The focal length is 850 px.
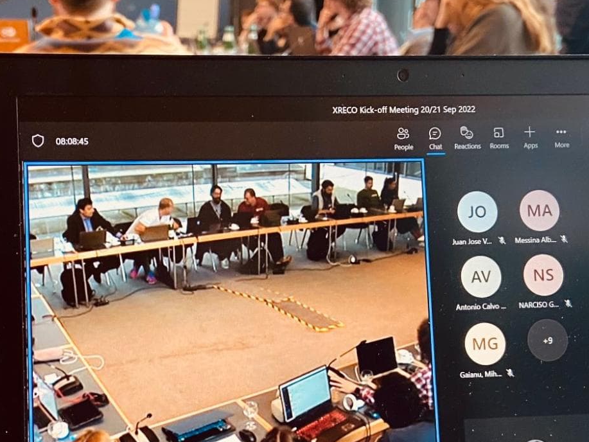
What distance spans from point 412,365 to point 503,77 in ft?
0.57

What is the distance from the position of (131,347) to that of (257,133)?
138mm

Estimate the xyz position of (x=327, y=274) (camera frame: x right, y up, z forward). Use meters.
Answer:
(0.02, -0.03, 0.47)

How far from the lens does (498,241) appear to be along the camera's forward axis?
1.63 feet

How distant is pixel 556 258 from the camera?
19.7 inches

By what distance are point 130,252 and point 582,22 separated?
289 cm

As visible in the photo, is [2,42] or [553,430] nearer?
[553,430]

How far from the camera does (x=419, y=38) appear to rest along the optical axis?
3.69 metres

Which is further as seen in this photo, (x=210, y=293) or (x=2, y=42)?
(x=2, y=42)

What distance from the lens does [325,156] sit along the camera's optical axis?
487mm

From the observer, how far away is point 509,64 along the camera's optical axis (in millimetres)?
513

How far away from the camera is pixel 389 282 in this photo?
482mm

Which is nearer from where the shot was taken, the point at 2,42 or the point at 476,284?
the point at 476,284

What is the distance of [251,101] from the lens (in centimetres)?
48

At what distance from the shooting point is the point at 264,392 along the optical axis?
45cm

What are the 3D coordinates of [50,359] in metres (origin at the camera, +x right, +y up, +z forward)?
(-0.13, -0.07, 0.43)

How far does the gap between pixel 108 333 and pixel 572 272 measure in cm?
26

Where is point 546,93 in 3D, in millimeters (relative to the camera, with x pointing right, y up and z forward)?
(145, 74, 517)

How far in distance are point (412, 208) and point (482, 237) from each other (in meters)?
0.04

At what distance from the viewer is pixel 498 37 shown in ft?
8.83
